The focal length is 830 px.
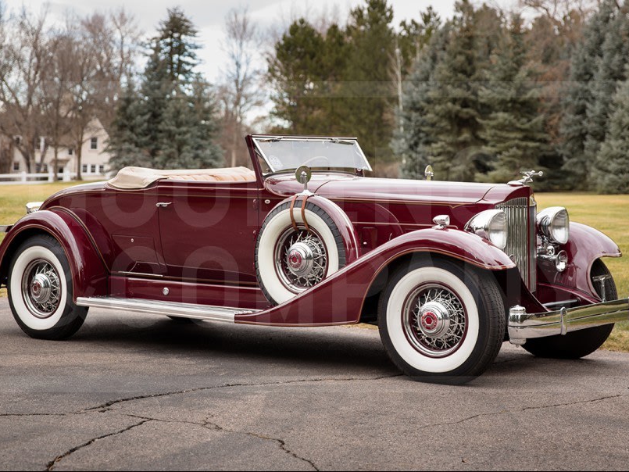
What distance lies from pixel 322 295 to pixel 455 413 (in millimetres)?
1541

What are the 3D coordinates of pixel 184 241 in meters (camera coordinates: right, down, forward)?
(-1.12, 0.04, 7.06)

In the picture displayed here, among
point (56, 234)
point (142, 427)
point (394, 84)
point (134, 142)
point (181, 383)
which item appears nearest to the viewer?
point (142, 427)

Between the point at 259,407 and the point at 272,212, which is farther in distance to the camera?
the point at 272,212

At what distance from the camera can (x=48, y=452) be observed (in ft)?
12.5

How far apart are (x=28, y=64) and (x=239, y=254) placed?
3905cm

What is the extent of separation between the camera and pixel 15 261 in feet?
24.9

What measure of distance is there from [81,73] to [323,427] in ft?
138

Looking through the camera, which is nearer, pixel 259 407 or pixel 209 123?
pixel 259 407

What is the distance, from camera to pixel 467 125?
120 feet

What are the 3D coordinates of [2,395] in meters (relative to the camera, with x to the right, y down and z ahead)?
(-1.89, 0.96, 4.99)

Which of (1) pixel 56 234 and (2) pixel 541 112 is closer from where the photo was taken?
(1) pixel 56 234

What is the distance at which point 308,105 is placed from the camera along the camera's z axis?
4931 cm

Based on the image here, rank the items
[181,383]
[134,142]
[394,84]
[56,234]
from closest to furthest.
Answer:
[181,383], [56,234], [134,142], [394,84]

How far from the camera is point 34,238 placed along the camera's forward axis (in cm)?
751

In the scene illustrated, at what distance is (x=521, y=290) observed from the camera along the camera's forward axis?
581 centimetres

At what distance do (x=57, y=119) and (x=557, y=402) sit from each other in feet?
143

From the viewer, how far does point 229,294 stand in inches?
267

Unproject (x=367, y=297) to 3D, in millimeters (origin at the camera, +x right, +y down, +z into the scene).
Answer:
(376, 434, 5846)

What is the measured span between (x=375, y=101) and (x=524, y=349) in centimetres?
4041

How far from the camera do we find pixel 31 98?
146ft

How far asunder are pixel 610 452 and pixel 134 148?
32925 mm

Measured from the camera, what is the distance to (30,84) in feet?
140
